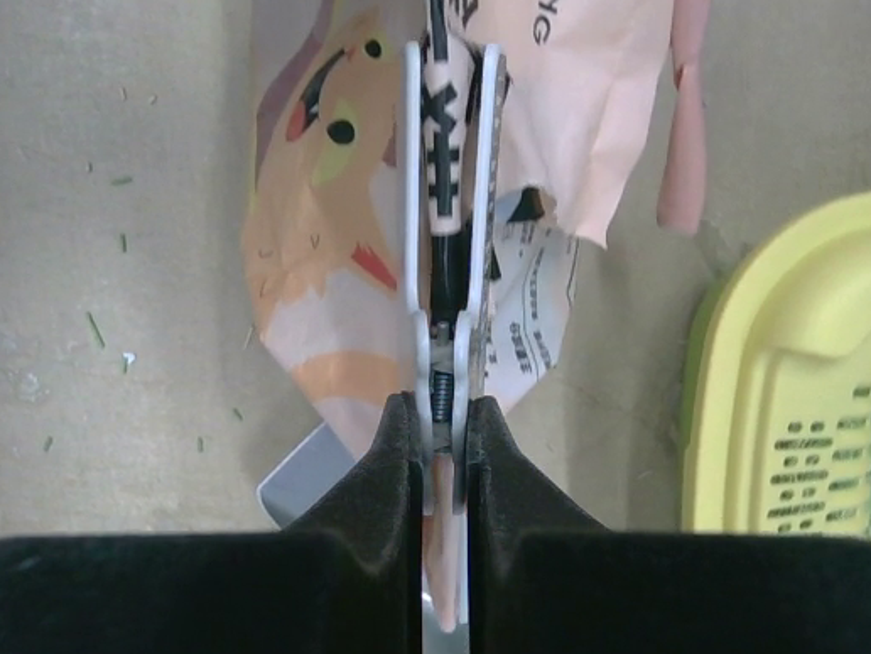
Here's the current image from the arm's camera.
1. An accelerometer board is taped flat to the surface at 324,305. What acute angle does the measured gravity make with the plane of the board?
54°.
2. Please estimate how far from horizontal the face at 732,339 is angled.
11°.
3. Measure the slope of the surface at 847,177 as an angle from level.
0°.
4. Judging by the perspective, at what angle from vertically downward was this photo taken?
10°.
